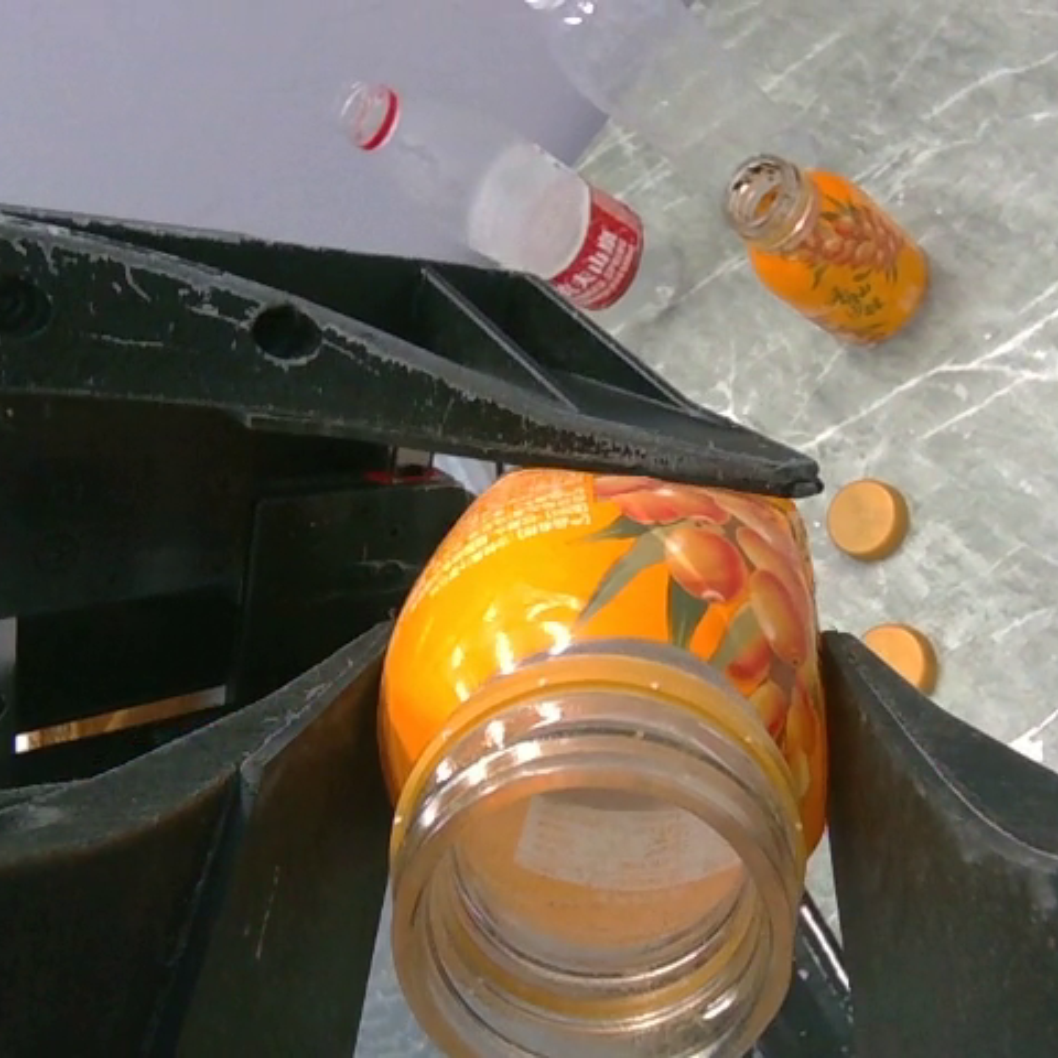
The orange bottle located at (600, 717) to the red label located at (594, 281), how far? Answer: 48.7 cm
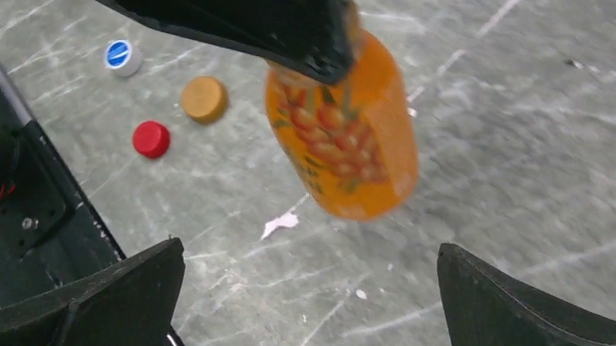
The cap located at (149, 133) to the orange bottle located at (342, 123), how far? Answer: 26.2 cm
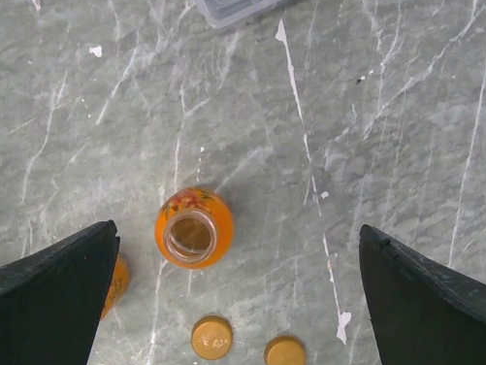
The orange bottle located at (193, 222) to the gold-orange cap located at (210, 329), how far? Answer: 14.7 cm
